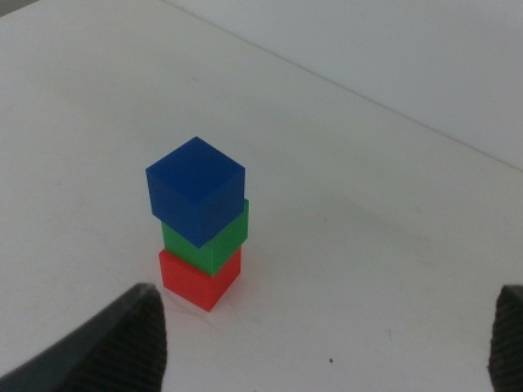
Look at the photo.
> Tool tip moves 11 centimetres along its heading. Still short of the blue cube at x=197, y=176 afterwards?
yes
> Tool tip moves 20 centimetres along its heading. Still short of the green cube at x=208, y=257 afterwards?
yes
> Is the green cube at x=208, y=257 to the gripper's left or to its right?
left
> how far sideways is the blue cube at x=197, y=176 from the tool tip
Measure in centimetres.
left: 8.5 centimetres
